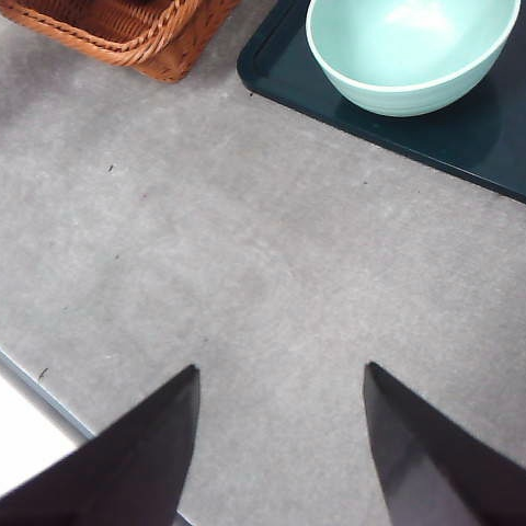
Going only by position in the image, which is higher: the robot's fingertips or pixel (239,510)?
The robot's fingertips
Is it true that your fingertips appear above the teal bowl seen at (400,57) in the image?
No
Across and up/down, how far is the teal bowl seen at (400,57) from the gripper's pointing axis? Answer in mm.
Right: 83 mm / up: 80 mm
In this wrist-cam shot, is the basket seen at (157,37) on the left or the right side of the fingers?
Left
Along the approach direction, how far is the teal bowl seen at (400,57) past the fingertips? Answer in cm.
27 cm
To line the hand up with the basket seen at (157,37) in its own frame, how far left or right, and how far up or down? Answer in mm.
Left: 82 mm / up: 92 mm
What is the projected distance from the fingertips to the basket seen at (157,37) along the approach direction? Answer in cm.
26 cm
